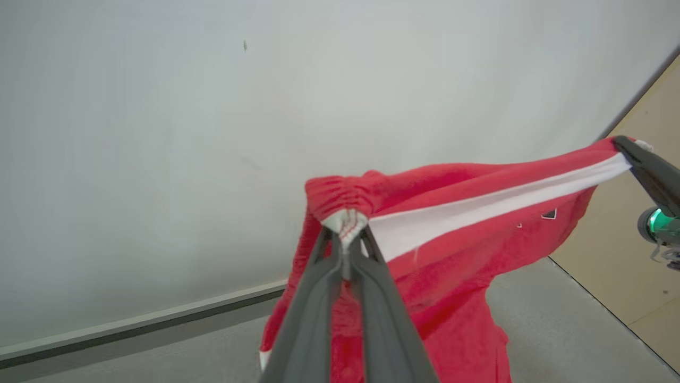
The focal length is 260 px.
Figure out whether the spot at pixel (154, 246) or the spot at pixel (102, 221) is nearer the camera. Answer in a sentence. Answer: That's the spot at pixel (102, 221).
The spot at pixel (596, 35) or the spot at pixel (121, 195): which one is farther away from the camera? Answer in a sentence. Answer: It's the spot at pixel (596, 35).
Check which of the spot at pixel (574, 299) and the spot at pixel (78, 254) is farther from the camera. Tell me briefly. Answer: Looks like the spot at pixel (574, 299).
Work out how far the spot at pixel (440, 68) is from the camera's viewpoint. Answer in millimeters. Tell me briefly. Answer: 372 mm or so.
